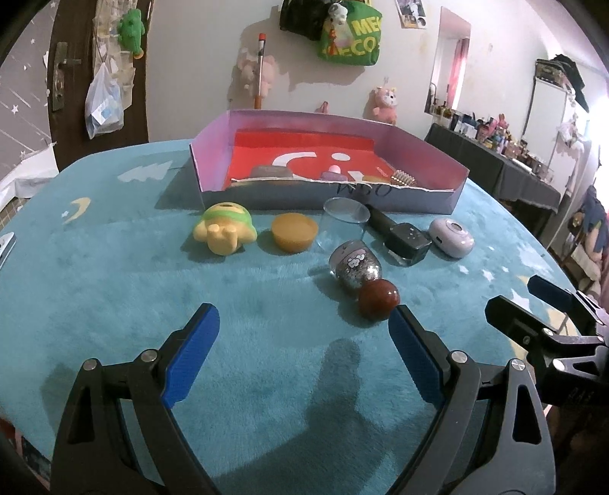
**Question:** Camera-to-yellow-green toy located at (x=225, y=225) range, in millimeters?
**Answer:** 156

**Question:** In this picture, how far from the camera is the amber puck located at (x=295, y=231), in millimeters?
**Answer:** 181

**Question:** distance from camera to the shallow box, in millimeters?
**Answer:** 361

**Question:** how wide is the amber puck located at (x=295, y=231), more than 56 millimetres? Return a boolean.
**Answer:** False

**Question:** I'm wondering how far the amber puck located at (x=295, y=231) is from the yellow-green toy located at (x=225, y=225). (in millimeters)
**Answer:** 54

